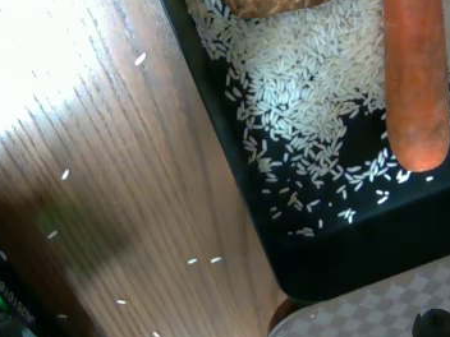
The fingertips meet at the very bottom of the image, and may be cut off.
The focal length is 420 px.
Closer to the TCP: the black tray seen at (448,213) or the carrot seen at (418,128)?
(A) the black tray
(B) the carrot
Answer: B
